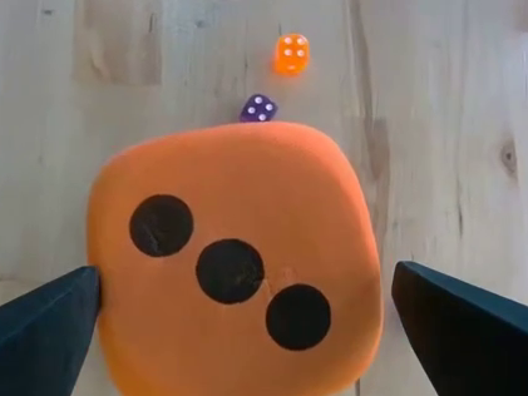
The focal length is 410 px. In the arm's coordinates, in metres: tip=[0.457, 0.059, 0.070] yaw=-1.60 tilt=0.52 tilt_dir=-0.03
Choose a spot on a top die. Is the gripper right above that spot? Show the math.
Top die: at (290, 63)
Going straight down, the gripper lands at: (257, 286)
Offset right in the picture ~ 0.023 m
Offset up in the picture ~ 0.104 m
Picture right, in the arm's axes = (cos(yaw), sin(yaw)) = (cos(-1.60), sin(-1.60)) = (-0.029, -1.000)
Picture up, in the arm's axes = (-sin(yaw), cos(yaw)) = (1.000, -0.029)
Move = offset right * picture right + offset up * picture up = 0.023 * (-0.029, -1.000) + 0.104 * (1.000, -0.029) = (0.103, -0.026) m
Goal = tip + move = (0.457, 0.059) + (0.103, -0.026) = (0.560, 0.033) m
Distance to move = sqrt(0.103**2 + (-0.026)**2) = 0.106 m
Lined up (within 0.02 m)? 0.106 >= 0.02, so no
